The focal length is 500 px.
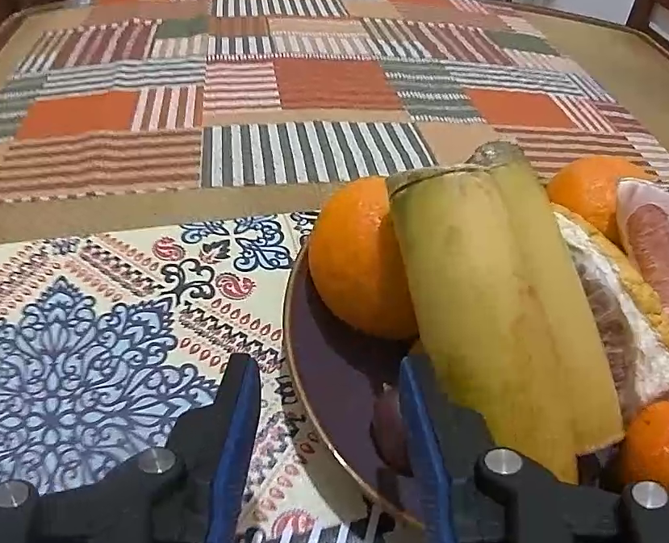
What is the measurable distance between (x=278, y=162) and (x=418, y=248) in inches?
18.26

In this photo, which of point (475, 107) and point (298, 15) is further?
point (298, 15)

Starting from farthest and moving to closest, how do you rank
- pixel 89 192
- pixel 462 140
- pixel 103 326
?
pixel 462 140 → pixel 89 192 → pixel 103 326

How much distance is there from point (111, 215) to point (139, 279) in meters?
0.32

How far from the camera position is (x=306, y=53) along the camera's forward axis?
30.96 inches

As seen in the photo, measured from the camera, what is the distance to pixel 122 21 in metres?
0.85

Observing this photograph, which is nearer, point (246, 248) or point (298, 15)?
point (246, 248)

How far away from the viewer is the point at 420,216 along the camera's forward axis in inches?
5.30

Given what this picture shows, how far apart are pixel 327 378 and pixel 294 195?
0.39 m

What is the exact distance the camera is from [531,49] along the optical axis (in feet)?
3.14

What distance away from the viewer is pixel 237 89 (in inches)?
26.95

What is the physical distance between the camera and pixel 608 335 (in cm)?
15.8

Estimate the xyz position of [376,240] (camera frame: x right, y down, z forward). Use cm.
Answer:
(1.4, -1.0, 16.3)

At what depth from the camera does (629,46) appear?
1165mm

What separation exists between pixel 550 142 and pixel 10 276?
713mm

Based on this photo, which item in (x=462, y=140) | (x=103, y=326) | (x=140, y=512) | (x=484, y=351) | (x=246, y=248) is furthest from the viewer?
(x=462, y=140)

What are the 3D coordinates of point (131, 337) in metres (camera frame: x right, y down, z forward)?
(-0.084, 0.028, 0.193)

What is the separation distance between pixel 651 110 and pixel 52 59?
1.19m

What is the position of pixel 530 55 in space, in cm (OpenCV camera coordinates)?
(42.0, -45.5, 92.7)

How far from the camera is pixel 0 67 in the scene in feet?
2.32

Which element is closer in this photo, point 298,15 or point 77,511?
point 77,511

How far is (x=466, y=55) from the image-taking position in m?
0.87

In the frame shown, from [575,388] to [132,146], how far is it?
1.897ft
